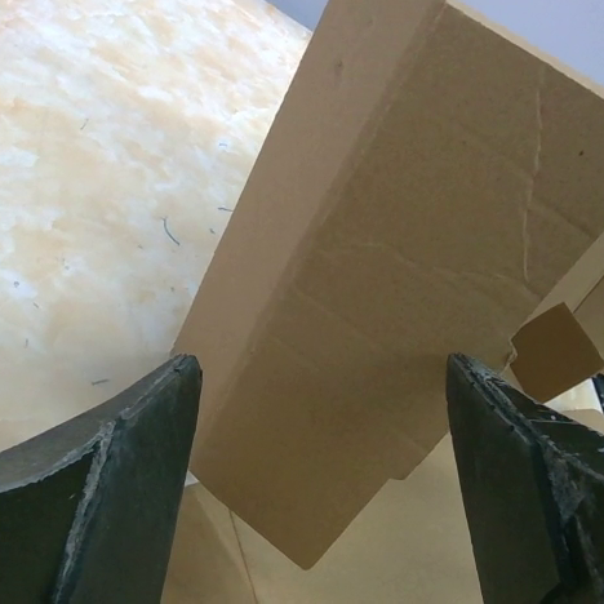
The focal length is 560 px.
**Question:** Is my end effector aligned on the cardboard at (453, 168) inside 3.4 cm?
**Answer:** no

